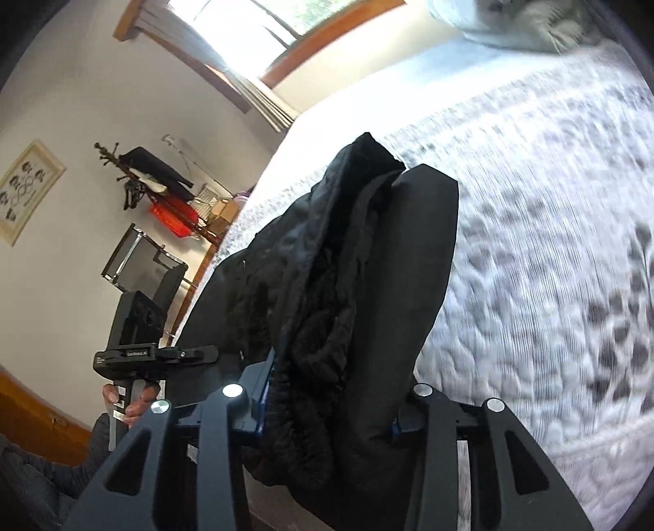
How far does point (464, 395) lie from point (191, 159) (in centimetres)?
297.6

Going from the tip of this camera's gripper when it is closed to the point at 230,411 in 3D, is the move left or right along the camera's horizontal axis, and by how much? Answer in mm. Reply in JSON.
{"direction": "left", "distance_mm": 31}

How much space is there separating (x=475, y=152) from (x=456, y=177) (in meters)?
0.06

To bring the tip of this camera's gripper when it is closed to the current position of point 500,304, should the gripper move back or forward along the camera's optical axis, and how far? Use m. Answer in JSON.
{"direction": "forward", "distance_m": 0.042}

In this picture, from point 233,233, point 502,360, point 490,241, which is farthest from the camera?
point 233,233

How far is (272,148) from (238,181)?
2.091 ft

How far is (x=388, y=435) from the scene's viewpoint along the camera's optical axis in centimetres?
6.9

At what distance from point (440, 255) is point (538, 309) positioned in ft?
0.45

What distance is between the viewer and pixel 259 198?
2.882ft

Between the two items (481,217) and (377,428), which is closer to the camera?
(377,428)

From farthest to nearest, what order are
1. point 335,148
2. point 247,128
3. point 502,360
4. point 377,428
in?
point 247,128, point 335,148, point 502,360, point 377,428

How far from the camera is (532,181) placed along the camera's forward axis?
19.4cm

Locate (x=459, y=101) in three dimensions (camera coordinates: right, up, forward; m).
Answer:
(0.294, 0.393, 0.396)

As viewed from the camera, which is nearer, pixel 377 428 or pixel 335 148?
pixel 377 428

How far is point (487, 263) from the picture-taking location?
199mm

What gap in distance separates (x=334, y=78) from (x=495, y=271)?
196.2 centimetres

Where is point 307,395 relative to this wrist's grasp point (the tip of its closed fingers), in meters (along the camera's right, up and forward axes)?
(-0.008, -0.008, -0.041)

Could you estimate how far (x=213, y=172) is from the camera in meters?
2.44

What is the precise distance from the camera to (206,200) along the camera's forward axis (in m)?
2.30

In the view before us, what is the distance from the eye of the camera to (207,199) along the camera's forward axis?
2317 mm

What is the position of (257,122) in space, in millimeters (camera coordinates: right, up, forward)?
(-638, 1443, 1932)

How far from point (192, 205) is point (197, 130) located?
80.9 cm

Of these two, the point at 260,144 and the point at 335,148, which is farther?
the point at 260,144

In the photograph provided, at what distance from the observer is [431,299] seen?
8.4 cm

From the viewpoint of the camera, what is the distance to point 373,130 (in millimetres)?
578

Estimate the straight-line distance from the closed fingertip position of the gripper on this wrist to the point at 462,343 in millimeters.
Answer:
121

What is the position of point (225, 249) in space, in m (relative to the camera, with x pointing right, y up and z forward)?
(-0.339, 0.097, 0.793)
